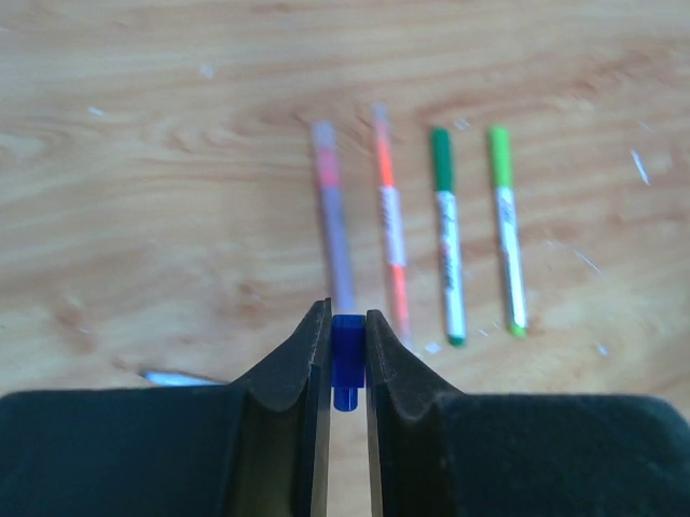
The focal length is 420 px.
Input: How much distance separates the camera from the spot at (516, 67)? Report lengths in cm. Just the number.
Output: 29.9
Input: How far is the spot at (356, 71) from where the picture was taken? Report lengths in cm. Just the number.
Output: 26.8
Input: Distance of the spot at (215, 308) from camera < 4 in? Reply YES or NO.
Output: NO
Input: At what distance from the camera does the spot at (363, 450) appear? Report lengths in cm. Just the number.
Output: 26.1
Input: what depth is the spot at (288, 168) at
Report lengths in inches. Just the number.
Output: 10.0
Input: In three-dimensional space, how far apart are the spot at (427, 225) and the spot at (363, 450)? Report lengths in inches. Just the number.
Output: 5.8
